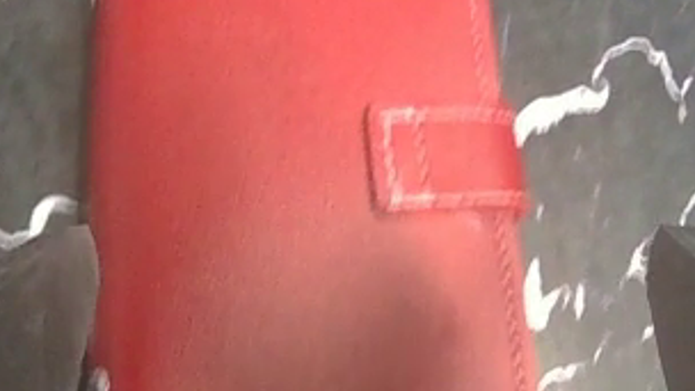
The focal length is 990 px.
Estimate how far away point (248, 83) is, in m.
0.18
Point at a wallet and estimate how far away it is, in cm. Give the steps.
Location: (302, 158)
Edges: (87, 195), (525, 181)
Apparent size = sqrt((525 - 87)**2 + (195 - 181)**2) = 438 px
Physical size ~ 8.0 cm
Distance from the camera = focal length * physical size / apparent size = 990 * 8.0 / 438 = 18.1 cm
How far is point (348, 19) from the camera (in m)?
0.19
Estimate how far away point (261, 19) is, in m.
0.18
